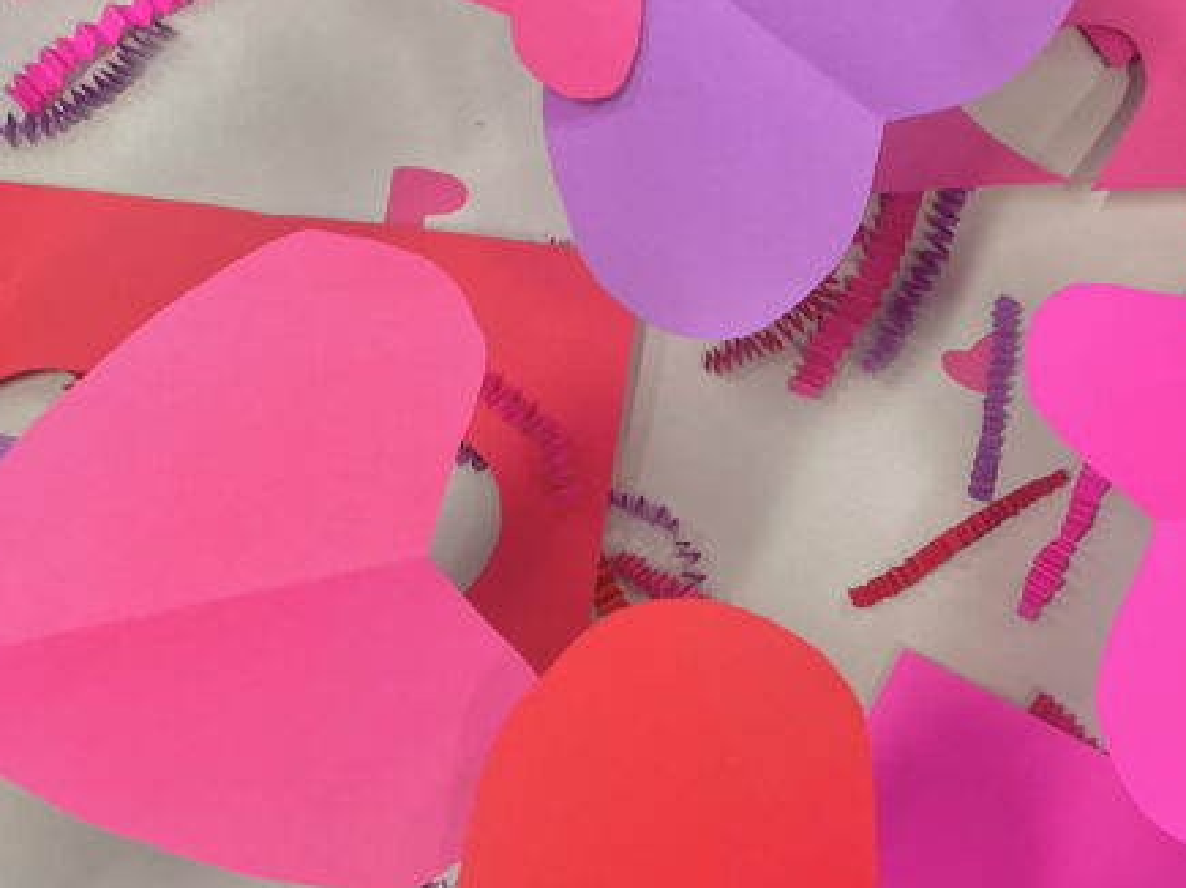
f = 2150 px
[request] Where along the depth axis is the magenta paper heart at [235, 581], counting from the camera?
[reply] 0.615m
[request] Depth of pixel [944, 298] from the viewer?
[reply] 0.713m
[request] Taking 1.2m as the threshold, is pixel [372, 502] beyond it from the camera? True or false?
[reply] false
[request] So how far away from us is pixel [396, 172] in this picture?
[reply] 0.717m
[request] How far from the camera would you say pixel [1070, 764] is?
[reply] 0.671m
